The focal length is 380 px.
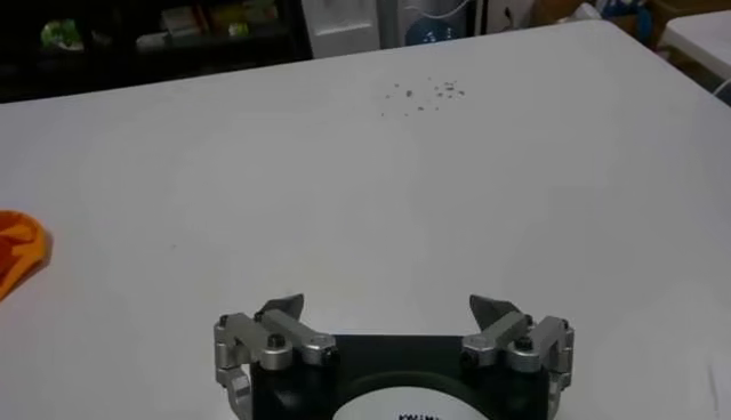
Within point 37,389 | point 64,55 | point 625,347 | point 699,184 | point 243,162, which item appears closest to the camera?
point 625,347

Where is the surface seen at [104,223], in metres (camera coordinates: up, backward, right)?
(-0.008, -0.409, -0.290)

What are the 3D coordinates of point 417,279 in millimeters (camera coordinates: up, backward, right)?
(-53, -316, 41)

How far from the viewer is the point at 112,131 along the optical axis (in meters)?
0.539

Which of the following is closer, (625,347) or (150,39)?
(625,347)

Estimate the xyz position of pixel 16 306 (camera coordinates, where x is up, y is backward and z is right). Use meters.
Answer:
(-0.084, -0.345, -0.326)

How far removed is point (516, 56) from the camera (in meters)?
0.547

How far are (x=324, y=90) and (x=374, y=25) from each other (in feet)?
3.942

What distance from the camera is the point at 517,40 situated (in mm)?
583

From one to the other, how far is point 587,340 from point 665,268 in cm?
9.8

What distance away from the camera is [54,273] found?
14.50 inches

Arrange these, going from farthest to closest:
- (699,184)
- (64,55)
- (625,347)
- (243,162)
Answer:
(64,55) > (243,162) > (699,184) > (625,347)

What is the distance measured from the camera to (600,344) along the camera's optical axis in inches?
10.39

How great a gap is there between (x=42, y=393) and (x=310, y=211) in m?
0.256

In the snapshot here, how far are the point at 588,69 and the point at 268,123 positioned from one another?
0.437 metres

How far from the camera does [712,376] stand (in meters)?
0.243

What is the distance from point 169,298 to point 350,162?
0.742 ft

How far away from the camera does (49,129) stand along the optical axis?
56.7 centimetres

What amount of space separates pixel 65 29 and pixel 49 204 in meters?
1.674

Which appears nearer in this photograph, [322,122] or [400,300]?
[400,300]

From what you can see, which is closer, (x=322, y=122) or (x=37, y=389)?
(x=37, y=389)

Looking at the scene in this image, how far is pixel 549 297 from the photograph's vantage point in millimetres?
292

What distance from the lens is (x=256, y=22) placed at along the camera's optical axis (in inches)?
67.47
